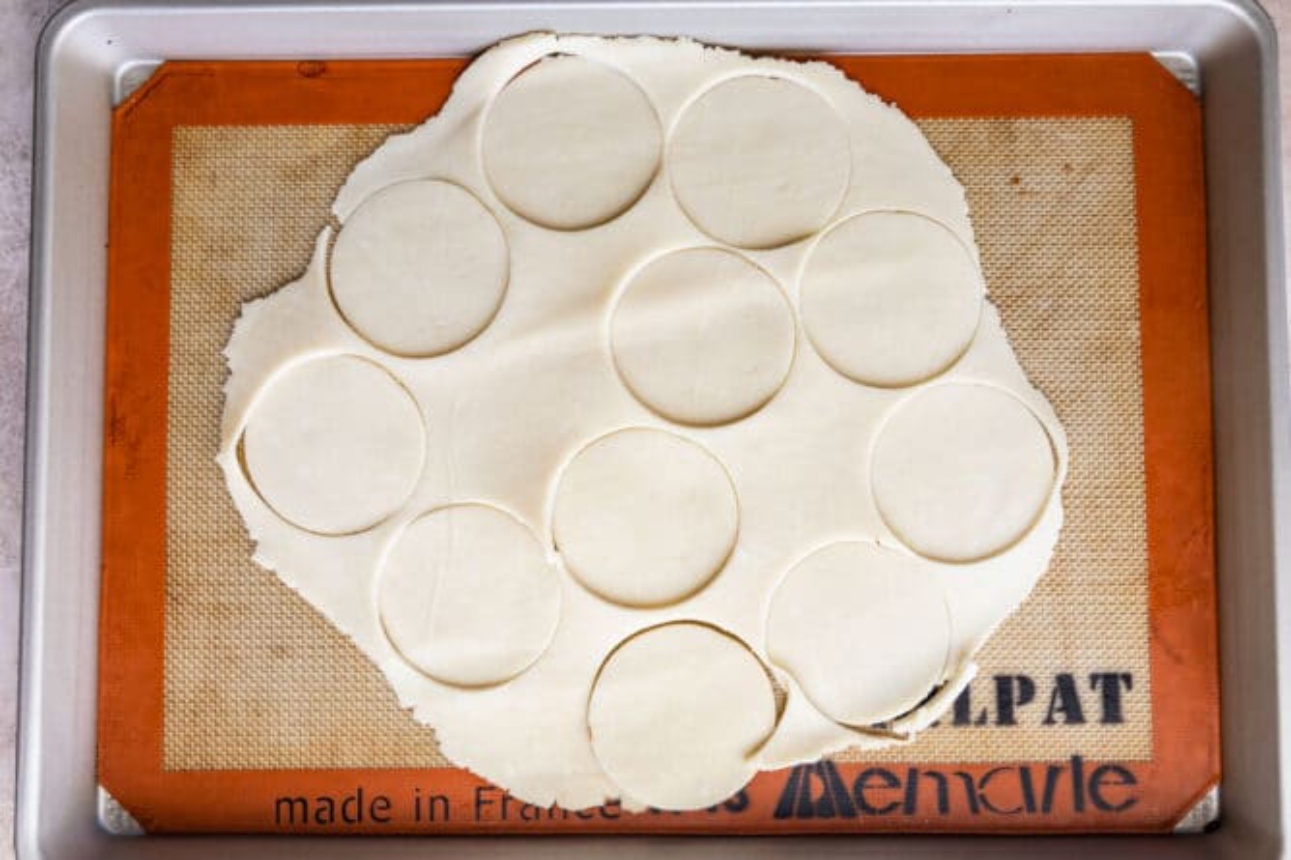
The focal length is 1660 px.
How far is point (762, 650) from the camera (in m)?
0.617
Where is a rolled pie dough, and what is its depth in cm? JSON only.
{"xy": [648, 424], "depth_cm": 62.1}
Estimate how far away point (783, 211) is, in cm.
62.7
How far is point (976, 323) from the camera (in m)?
0.626
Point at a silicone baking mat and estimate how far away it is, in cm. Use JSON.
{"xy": [339, 721], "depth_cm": 62.1}
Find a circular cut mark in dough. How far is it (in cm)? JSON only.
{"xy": [961, 472], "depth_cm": 62.2}
